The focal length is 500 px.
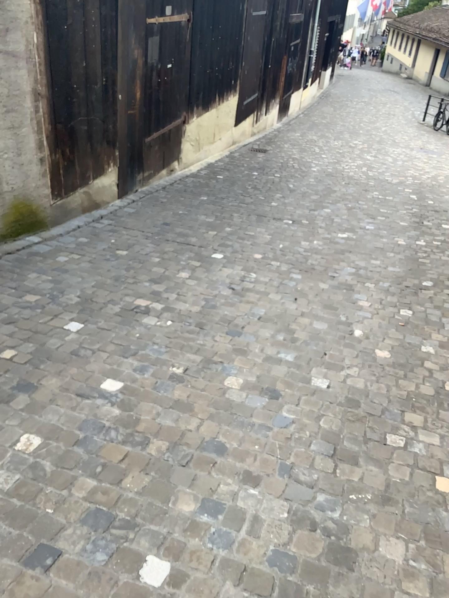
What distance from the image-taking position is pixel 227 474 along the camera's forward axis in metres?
1.96

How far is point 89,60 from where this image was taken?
4.46m

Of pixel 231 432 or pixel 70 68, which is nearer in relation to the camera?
pixel 231 432

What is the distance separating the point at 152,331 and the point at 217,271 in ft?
3.90

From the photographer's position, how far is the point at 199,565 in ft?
5.21

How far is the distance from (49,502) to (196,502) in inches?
20.3

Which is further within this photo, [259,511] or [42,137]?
[42,137]

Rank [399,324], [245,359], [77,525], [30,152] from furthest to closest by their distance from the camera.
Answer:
[30,152] > [399,324] > [245,359] > [77,525]

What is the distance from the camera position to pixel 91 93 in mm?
4613

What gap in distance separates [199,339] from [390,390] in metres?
1.10

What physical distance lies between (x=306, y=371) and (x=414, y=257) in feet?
8.09

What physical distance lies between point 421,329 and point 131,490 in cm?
227

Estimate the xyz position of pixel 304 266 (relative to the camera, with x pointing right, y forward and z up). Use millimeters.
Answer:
(691, 4316, 226)

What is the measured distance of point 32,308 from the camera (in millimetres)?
3121

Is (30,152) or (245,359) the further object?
(30,152)

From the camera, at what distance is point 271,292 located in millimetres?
3756

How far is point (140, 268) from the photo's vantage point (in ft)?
12.9

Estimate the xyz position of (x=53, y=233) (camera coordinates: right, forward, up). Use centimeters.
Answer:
(-153, 451, 53)

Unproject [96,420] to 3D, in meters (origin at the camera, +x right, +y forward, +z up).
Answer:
(-0.56, 2.18, -0.56)

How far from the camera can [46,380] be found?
95.3 inches

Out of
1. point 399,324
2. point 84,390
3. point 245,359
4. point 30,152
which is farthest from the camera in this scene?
point 30,152

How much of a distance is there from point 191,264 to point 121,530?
266 centimetres

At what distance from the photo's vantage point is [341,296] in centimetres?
377
